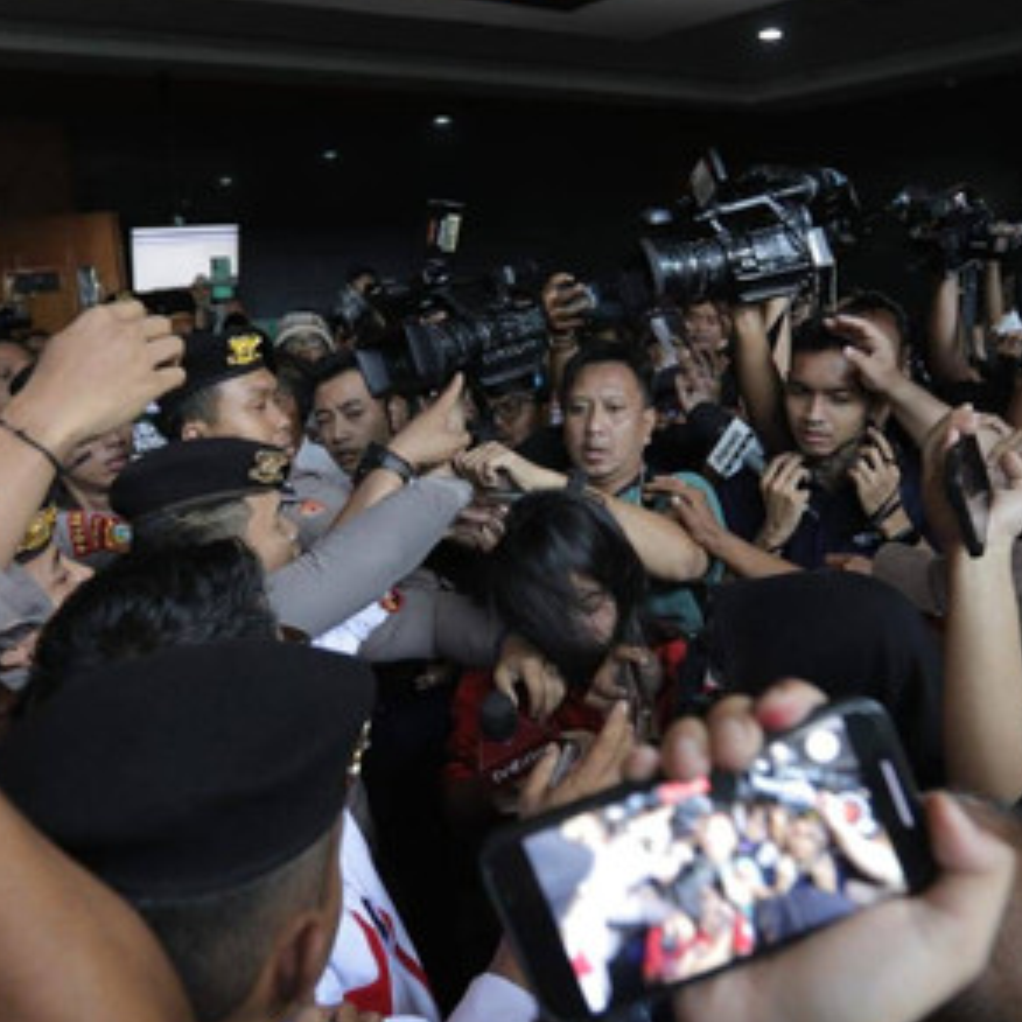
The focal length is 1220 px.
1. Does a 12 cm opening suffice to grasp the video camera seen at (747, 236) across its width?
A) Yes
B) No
B)
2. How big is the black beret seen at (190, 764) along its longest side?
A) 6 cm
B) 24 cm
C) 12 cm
B)
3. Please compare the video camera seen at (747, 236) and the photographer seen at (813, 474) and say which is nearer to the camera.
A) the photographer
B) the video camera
B)
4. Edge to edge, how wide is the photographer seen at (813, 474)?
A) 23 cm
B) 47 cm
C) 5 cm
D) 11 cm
B)
